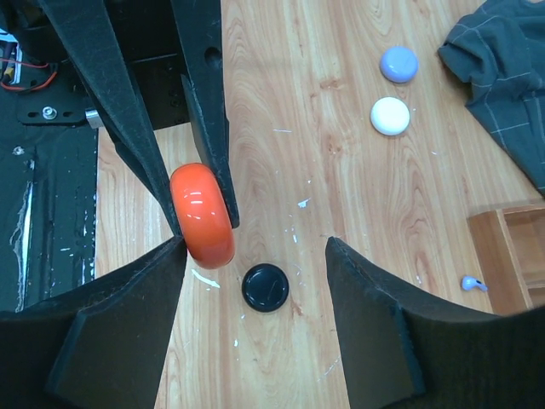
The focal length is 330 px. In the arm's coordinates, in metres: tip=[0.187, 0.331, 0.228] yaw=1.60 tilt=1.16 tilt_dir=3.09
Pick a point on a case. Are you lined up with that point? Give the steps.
Case: pixel (203, 214)
Spot straight below the gripper: (229, 276)
Offset right in the picture ≈ -0.024 m
Offset up in the picture ≈ 0.010 m
Picture right, in the arm's axes = (cos(yaw), sin(yaw)) = (cos(1.60), sin(1.60)) = (-0.029, 1.000)
Picture up, in the arm's axes = (-sin(yaw), cos(yaw)) = (-1.000, -0.029)
Move = offset right × picture right + offset up × picture up = -0.024 × (-0.029, 1.000) + 0.010 × (-1.000, -0.029) = (-0.009, -0.024) m
New position = tip + move = (0.187, 0.331) + (-0.009, -0.024) = (0.178, 0.307) m
Length of the move = √((-0.009)² + (-0.024)²) = 0.026 m
Lined up (within 0.02 m)? 0.026 ≥ 0.02, so no
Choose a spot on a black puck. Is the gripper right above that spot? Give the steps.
Black puck: pixel (266, 287)
Spot straight below the gripper: (229, 276)
Offset right in the picture ≈ 0.036 m
Offset up in the picture ≈ -0.012 m
Picture right, in the arm's axes = (cos(yaw), sin(yaw)) = (cos(1.60), sin(1.60)) = (-0.029, 1.000)
Picture up, in the arm's axes = (-sin(yaw), cos(yaw)) = (-1.000, -0.029)
Move = offset right × picture right + offset up × picture up = 0.036 × (-0.029, 1.000) + (-0.012) × (-1.000, -0.029) = (0.011, 0.036) m
New position = tip + move = (0.187, 0.331) + (0.011, 0.036) = (0.198, 0.367) m
Length of the move = √(0.011² + 0.036²) = 0.038 m
Lined up (within 0.02 m)? 0.038 ≥ 0.02, so no
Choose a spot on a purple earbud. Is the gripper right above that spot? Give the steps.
Purple earbud: pixel (473, 283)
Spot straight below the gripper: (229, 276)
Offset right in the picture ≈ 0.277 m
Offset up in the picture ≈ -0.007 m
Picture right, in the arm's axes = (cos(yaw), sin(yaw)) = (cos(1.60), sin(1.60)) = (-0.029, 1.000)
Picture up, in the arm's axes = (-sin(yaw), cos(yaw)) = (-1.000, -0.029)
Move = offset right × picture right + offset up × picture up = 0.277 × (-0.029, 1.000) + (-0.007) × (-1.000, -0.029) = (-0.001, 0.277) m
New position = tip + move = (0.187, 0.331) + (-0.001, 0.277) = (0.186, 0.608) m
Length of the move = √((-0.001)² + 0.277²) = 0.277 m
Lined up (within 0.02 m)? 0.277 ≥ 0.02, so no
